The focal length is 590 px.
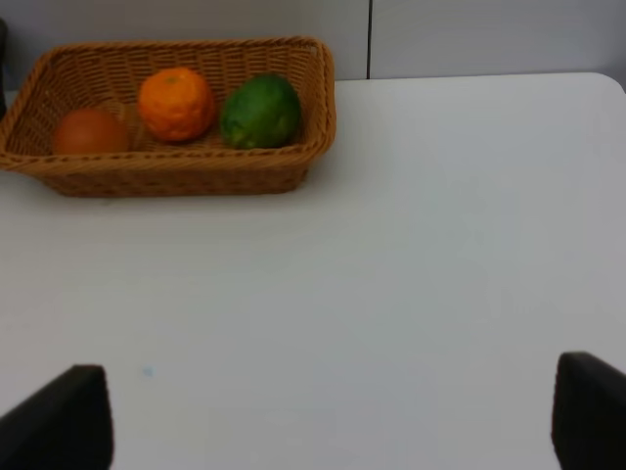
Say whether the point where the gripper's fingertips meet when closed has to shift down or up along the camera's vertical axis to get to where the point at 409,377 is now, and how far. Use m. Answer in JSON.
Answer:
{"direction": "down", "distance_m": 0.068}

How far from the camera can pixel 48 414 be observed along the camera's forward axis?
9.6 cm

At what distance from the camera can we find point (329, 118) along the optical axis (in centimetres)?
51.6

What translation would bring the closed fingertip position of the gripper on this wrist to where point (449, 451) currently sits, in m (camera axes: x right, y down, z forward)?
(0.082, 0.105, 0.257)

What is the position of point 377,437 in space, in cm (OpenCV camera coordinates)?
(4.0, 12.9, 38.5)

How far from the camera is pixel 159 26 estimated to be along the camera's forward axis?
0.613 metres

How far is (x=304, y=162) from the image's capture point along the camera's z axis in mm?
484

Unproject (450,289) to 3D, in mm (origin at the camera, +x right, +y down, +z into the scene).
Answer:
(105, 41, 461)

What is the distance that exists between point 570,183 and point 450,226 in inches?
4.81

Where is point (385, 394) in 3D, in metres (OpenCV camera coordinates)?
(0.048, 0.107, 0.405)

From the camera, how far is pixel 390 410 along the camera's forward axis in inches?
15.61

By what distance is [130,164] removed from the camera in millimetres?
483

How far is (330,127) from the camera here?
1.668 ft

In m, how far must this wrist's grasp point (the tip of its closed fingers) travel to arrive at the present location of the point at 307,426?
0.288

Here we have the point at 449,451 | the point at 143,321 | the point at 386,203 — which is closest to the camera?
the point at 449,451

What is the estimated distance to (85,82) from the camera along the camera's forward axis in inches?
24.09

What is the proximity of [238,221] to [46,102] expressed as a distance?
22.3 cm

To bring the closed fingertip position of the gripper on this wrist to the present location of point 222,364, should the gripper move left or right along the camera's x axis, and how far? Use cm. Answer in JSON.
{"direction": "left", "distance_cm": 6.8}

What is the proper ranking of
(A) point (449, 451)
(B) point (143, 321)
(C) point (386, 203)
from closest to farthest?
(A) point (449, 451) → (B) point (143, 321) → (C) point (386, 203)

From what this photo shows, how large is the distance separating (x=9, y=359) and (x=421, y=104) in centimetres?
44.2

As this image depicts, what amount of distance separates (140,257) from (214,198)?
0.283 ft

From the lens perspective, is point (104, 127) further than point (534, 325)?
Yes

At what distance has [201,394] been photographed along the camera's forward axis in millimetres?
411

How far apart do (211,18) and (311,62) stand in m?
0.111

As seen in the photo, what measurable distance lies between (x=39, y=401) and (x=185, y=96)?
0.480 metres

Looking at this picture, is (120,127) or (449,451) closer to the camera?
(449,451)

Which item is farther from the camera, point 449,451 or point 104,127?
point 104,127
